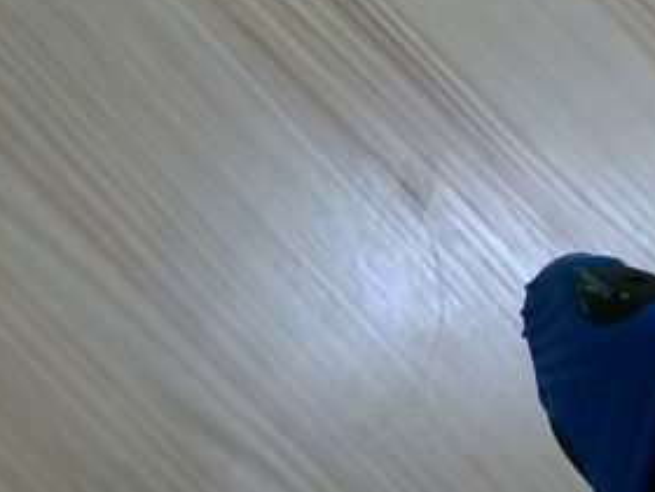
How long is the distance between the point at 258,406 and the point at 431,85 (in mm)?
104

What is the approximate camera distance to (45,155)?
0.769 feet

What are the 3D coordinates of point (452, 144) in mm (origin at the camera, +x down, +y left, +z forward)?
(-29, -35, 263)

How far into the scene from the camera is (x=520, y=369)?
254 mm

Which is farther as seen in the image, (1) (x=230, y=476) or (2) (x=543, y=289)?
(1) (x=230, y=476)

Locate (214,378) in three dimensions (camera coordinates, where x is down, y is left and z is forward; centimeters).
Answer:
(3.4, 2.9, 23.3)

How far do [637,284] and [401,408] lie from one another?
145mm

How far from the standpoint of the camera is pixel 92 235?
9.18 inches

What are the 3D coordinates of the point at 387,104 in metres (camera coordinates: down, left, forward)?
(-0.040, -0.017, 0.260)

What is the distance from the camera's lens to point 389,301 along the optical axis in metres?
0.249

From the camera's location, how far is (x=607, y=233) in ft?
0.882

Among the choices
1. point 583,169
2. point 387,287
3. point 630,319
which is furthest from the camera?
point 583,169

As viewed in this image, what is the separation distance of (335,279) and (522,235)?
0.186 ft

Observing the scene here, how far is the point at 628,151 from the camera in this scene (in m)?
0.276

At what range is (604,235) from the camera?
0.881ft

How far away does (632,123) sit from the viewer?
27.8cm

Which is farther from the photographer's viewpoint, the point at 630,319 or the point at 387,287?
the point at 387,287

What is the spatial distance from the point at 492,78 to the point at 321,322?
3.50 inches

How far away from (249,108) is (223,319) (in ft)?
0.191

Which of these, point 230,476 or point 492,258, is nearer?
point 230,476

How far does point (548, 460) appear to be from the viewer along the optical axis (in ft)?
0.822

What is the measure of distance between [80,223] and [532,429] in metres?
0.133

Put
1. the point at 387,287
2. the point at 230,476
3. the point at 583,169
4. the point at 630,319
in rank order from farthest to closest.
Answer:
1. the point at 583,169
2. the point at 387,287
3. the point at 230,476
4. the point at 630,319
